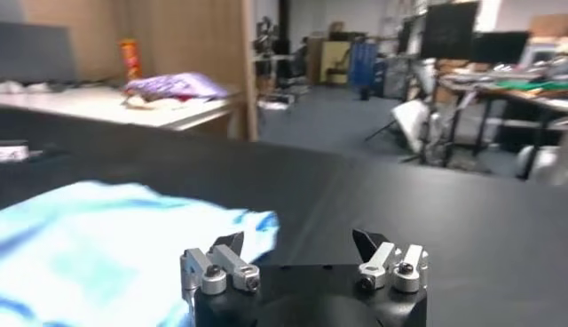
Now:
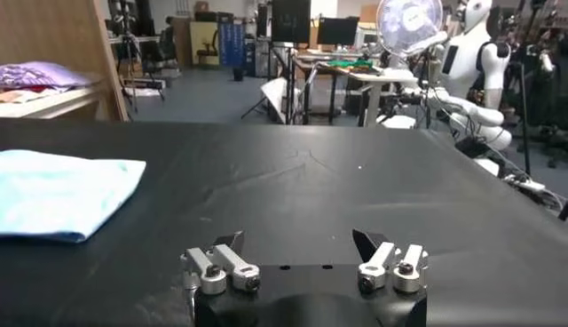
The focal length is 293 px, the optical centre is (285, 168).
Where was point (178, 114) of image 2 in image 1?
[302, 129]
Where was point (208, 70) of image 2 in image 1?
[334, 88]
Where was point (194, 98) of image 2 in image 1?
[319, 115]
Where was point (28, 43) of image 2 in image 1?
[187, 57]
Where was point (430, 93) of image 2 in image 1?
out of view
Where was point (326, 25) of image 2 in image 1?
[484, 40]
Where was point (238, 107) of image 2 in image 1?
[363, 127]
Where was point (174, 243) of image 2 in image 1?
out of view
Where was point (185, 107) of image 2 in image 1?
[309, 123]
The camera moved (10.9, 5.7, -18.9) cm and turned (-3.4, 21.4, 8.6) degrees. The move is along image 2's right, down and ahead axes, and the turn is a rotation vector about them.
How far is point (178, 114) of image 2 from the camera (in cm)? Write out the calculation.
Same point in image 1: (302, 129)
Lens distortion: small
With the camera's turn undone = (302, 129) rotated by (3.4, -21.4, -8.6) degrees = (181, 115)
Disparity in x = 181 - 178 = 3 px, too small to triangulate
Depth by eye ≈ 355.2 cm
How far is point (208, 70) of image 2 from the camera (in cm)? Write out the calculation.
Same point in image 1: (334, 88)
Lens distortion: small
With the camera's turn undone = (334, 88) rotated by (3.4, -21.4, -8.6) degrees = (209, 69)
Disparity in x = 209 - 208 = 1 px, too small to triangulate
Depth by eye ≈ 658.6 cm
